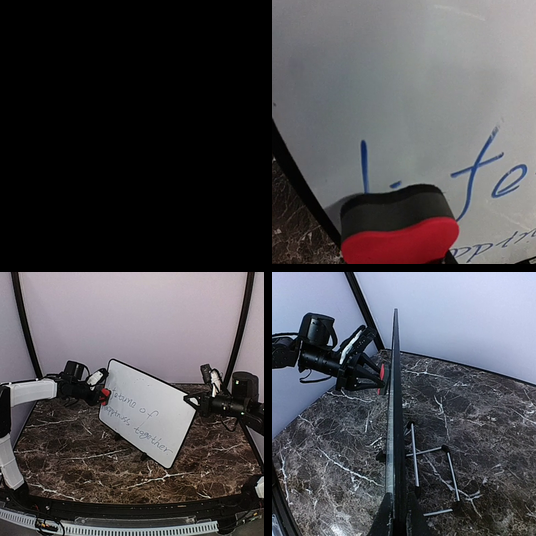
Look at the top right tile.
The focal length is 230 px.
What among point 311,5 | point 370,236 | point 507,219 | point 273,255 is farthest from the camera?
point 273,255

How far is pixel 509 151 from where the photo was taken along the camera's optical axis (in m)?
0.081

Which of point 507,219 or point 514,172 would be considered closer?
point 514,172

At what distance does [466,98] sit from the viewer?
6.6 centimetres

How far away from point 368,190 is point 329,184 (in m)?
0.014

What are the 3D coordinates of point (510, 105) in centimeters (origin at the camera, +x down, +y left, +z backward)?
(-0.9, -3.5, -7.0)

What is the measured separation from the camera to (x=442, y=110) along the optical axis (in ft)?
0.220

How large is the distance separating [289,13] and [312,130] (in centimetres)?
3.3

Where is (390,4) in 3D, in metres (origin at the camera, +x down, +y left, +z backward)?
(-0.029, 0.003, -0.047)

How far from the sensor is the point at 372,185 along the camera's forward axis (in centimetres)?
7.9

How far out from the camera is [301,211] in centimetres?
23.8

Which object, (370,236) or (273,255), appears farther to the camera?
(273,255)

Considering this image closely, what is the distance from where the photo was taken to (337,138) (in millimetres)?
65

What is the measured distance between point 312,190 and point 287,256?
0.207 meters

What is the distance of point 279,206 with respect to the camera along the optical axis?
0.787ft

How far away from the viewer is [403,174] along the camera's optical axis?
7.8 cm

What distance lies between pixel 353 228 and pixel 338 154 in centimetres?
2.4

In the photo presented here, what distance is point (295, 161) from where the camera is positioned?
68 millimetres

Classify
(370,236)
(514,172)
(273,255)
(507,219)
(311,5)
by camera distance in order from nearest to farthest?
1. (311,5)
2. (370,236)
3. (514,172)
4. (507,219)
5. (273,255)

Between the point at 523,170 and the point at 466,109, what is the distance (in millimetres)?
45

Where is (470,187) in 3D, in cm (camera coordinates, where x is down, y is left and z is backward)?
(2.2, -2.7, -8.9)

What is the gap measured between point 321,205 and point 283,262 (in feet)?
0.668

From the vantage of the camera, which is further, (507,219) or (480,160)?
(507,219)
